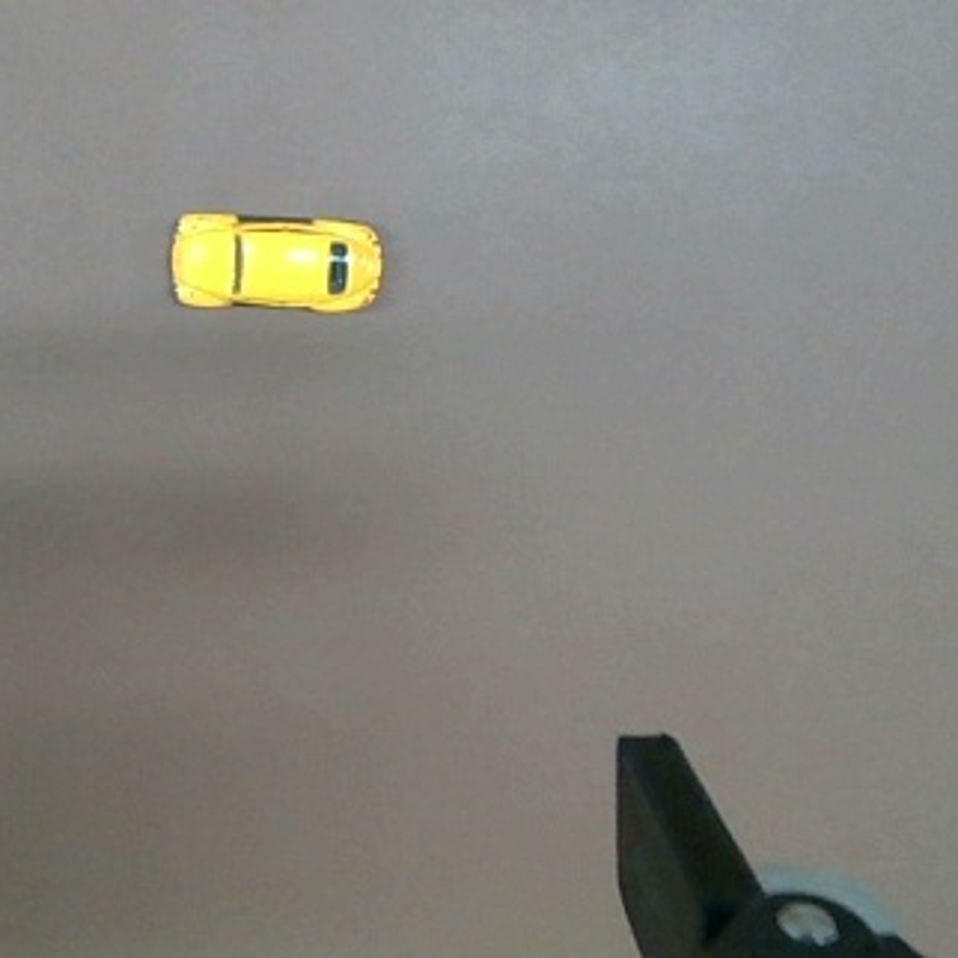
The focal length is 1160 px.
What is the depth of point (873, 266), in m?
0.58
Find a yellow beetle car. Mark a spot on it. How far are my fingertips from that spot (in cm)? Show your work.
Where the fingertips would meet: pixel (282, 757), depth ≈ 16.4 cm
Yellow beetle car: pixel (278, 260), depth ≈ 56.3 cm
Ahead = object depth - fingertip depth = 56.3 - 16.4 = 39.9 cm
Right of the fingertips ≈ -2.8 cm
Down from the fingertips ≈ -9.8 cm
Straight-line distance = √(ahead² + right² + down²) = √(39.9² + (-2.8)² + (-9.8)²) = 41.2 cm
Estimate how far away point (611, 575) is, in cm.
61.1
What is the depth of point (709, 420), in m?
0.60
